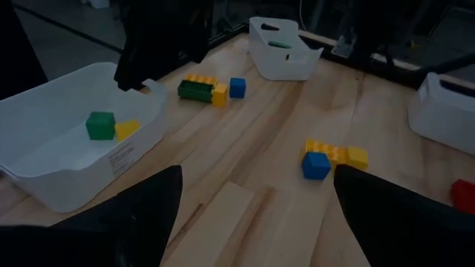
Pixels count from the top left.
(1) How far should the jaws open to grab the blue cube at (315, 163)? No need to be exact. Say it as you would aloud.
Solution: Four centimetres.
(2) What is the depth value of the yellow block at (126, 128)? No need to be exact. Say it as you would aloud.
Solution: Thirty-four centimetres.
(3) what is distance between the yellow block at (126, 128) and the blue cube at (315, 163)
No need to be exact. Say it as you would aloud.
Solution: Twenty-seven centimetres.
